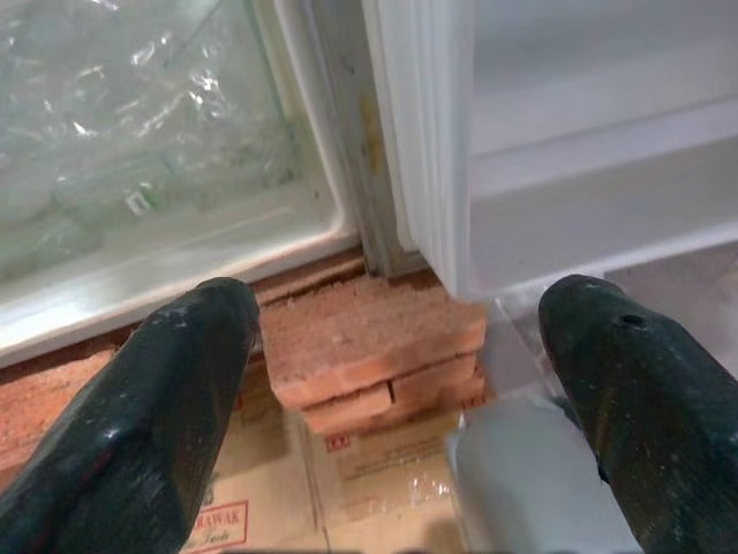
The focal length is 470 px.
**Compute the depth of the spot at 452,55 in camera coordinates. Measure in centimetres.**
~18.4 cm

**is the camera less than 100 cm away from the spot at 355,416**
yes

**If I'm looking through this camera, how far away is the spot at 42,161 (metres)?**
~0.406 m

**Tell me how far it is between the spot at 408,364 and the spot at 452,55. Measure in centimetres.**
~31.8 cm

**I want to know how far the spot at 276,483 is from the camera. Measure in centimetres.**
~55.9 cm

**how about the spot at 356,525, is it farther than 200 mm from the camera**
yes

